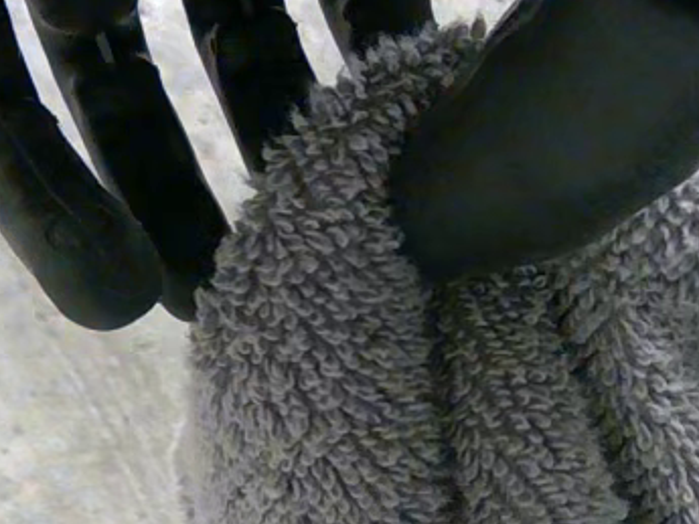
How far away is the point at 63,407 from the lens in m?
0.592

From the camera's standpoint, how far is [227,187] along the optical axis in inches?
28.84

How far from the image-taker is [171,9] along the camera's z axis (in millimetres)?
725

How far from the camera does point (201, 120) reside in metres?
0.729

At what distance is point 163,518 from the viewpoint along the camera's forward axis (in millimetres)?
609

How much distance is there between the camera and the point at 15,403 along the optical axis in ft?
1.890
